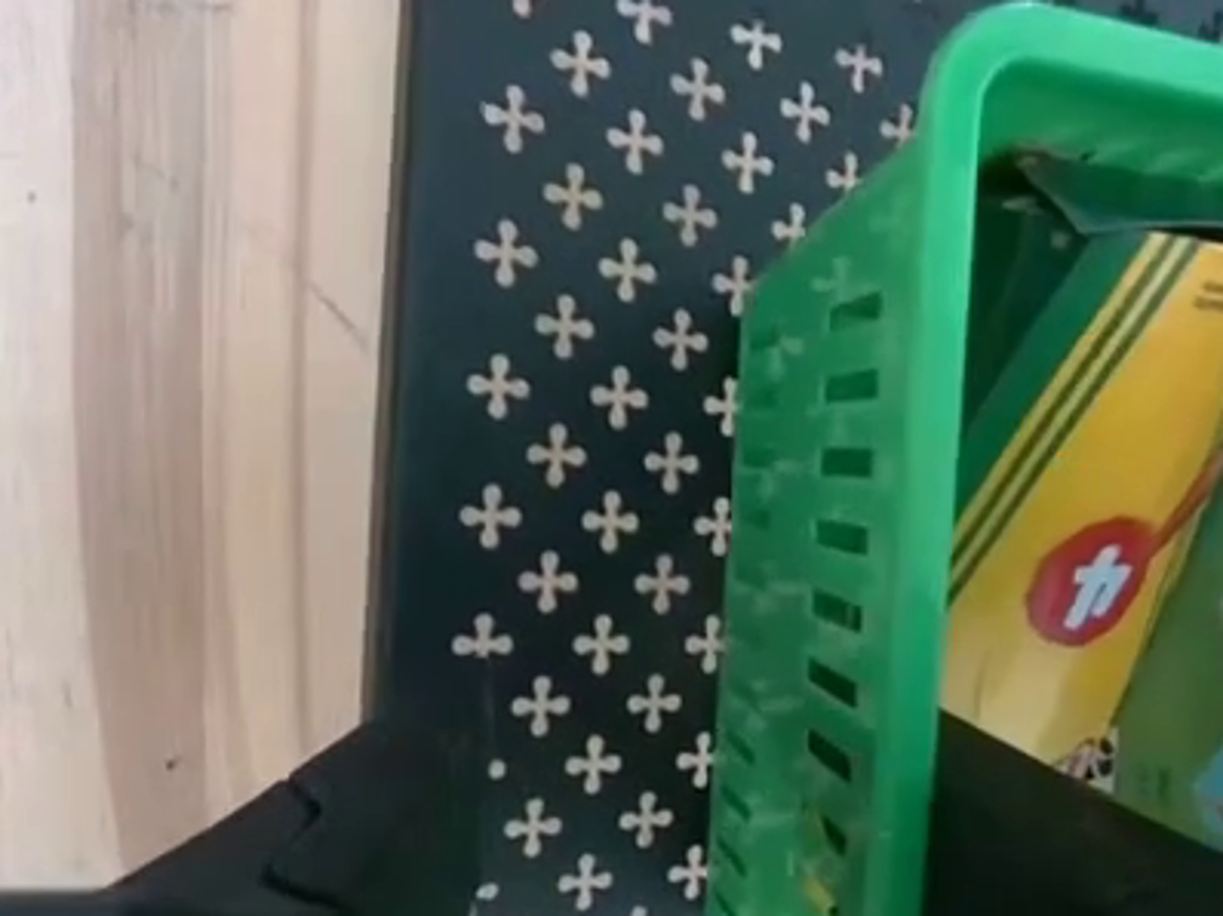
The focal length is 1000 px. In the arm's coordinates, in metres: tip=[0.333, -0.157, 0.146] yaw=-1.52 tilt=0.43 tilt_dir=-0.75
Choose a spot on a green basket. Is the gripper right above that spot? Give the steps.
Green basket: at (852, 308)
Where the gripper would land: (612, 662)
Offset right in the image ~ 0.012 m
Offset up in the image ~ 0.040 m
Image right, in the arm's axes = (cos(yaw), sin(yaw)) = (cos(-1.52), sin(-1.52)) = (0.051, -0.999)
Image up, in the arm's axes = (-sin(yaw), cos(yaw)) = (0.999, 0.051)
Move = offset right * image right + offset up * image up = 0.012 * (0.051, -0.999) + 0.040 * (0.999, 0.051) = (0.041, -0.010) m
Goal = tip + move = (0.333, -0.157) + (0.041, -0.010) = (0.374, -0.167) m
Distance to move = sqrt(0.041**2 + (-0.010)**2) = 0.042 m
Lined up (within 0.02 m)? 0.042 >= 0.02, so no
